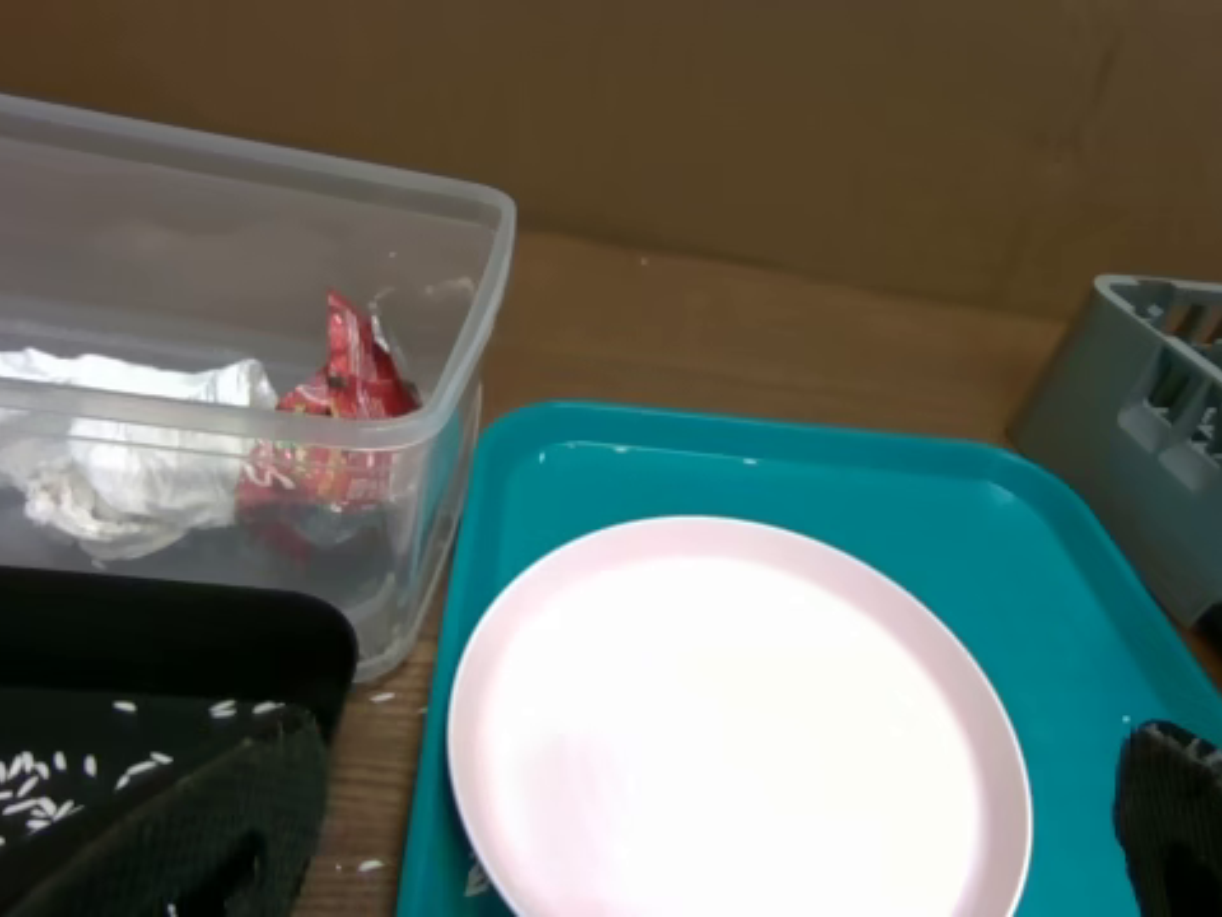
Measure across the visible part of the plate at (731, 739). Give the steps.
Physical size ~ 19.1 cm
Opposite edges: (449, 717), (1006, 717)
Size in the image = 1006 - 449 = 557 px
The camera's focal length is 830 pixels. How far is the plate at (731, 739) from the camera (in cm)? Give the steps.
Depth = focal length * physical size / size in the image = 830 * 19.1 / 557 = 28.5 cm
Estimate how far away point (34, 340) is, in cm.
36.5
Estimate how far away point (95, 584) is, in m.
0.226
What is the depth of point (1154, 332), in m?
0.413
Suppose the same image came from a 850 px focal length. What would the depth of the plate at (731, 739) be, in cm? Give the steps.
Depth = focal length * physical size / size in the image = 850 * 19.1 / 557 = 29.1 cm
